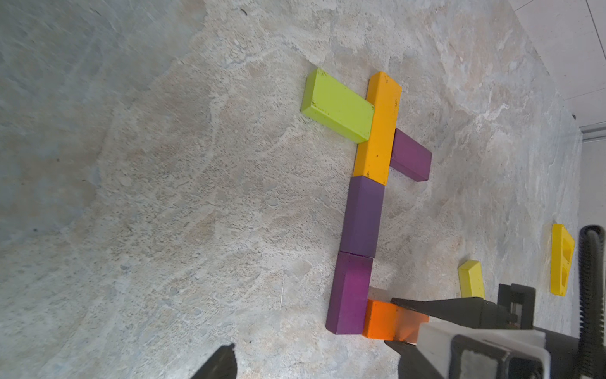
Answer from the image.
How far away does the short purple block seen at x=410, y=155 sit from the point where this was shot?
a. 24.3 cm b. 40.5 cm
a. 24.3 cm
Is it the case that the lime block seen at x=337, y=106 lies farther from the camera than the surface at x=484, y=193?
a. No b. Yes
a. No
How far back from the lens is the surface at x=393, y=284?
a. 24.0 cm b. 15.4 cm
a. 24.0 cm
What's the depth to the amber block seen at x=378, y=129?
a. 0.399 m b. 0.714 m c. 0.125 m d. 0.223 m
d. 0.223 m
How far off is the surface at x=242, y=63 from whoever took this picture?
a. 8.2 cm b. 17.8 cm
b. 17.8 cm
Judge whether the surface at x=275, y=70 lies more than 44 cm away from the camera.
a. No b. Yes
a. No
